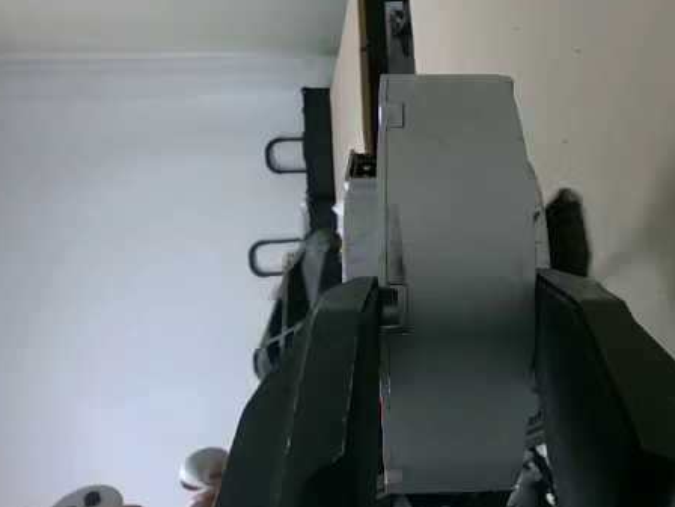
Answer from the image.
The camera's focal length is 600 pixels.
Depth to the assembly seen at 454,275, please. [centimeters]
9.1 cm or so.
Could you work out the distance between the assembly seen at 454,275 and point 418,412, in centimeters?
That's roughly 2.6 cm.
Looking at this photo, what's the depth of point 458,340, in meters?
0.093 m from the camera.
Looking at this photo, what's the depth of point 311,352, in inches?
Maybe 2.9 in.
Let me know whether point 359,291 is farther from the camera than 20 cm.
nope
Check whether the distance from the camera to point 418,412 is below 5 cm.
nope
